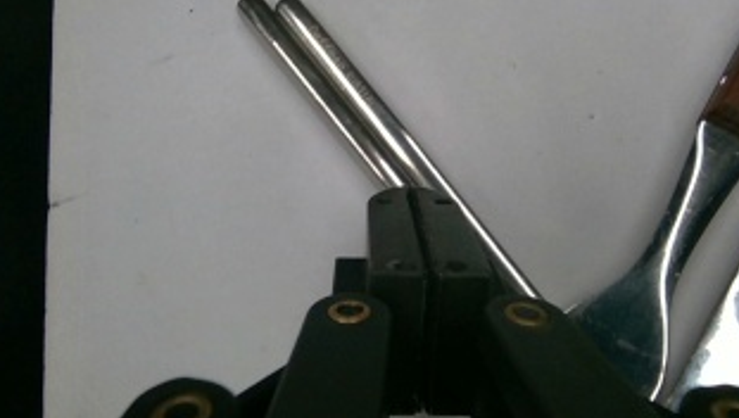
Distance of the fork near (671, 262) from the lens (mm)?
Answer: 105 millimetres
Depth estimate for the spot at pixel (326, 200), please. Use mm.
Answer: 118 millimetres
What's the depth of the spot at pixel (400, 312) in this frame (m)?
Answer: 0.073 metres
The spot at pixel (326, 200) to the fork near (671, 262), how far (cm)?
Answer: 7.2 centimetres
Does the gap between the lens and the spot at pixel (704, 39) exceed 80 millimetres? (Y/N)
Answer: Y
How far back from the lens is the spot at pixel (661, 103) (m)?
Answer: 0.119 metres
